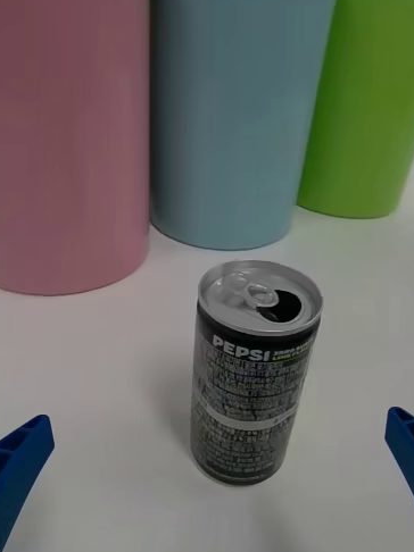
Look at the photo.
Where along the depth axis is the can at pixel (254, 387), counting from the camera?
Answer:
18.1 cm
What's the distance from my viewpoint to pixel (264, 421)?
Answer:
19.3 cm
Depth estimate for pixel (245, 198), please.
Answer:
39.6 cm
